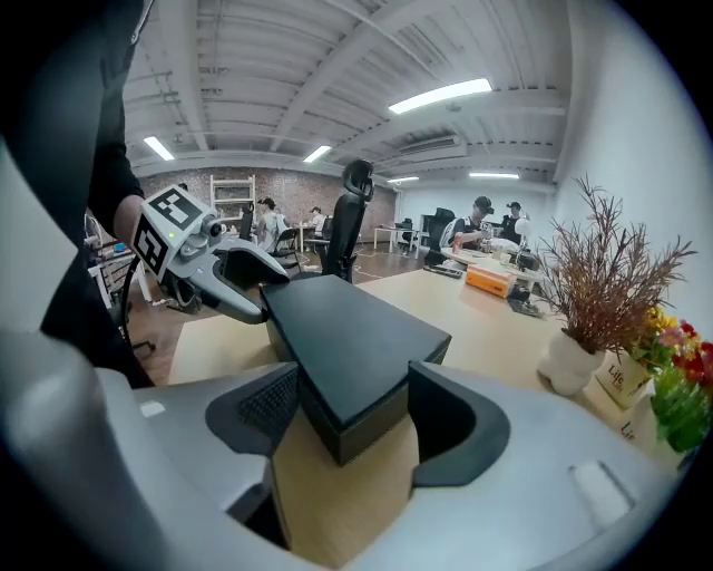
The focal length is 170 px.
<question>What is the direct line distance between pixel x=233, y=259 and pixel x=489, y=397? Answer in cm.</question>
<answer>~28.8 centimetres</answer>
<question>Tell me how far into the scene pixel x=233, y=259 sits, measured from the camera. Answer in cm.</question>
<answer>About 21.0 centimetres from the camera.</answer>
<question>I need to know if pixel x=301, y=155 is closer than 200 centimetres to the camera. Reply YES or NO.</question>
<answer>NO</answer>
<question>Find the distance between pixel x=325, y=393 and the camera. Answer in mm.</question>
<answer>It's 93 millimetres away.</answer>
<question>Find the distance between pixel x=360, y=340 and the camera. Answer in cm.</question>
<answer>The camera is 14.1 centimetres from pixel x=360, y=340.</answer>
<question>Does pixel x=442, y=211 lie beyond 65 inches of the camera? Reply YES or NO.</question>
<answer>YES</answer>
